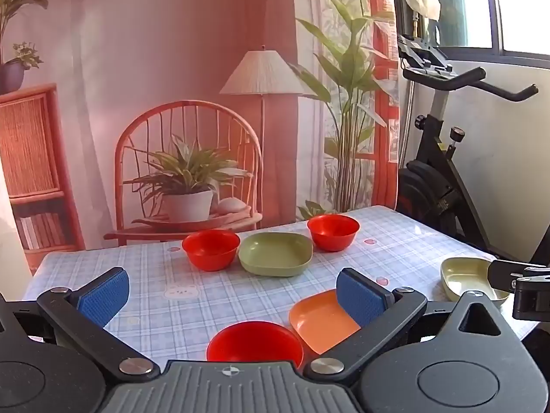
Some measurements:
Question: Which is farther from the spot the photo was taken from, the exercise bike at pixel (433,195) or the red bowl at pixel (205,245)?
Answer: The exercise bike is further.

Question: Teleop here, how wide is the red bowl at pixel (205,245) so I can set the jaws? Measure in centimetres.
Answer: Roughly 10.1 cm.

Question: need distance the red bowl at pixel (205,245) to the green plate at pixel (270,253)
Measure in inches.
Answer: Approximately 5.1 in.

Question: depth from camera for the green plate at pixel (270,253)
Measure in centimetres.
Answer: About 63.6 cm from the camera.

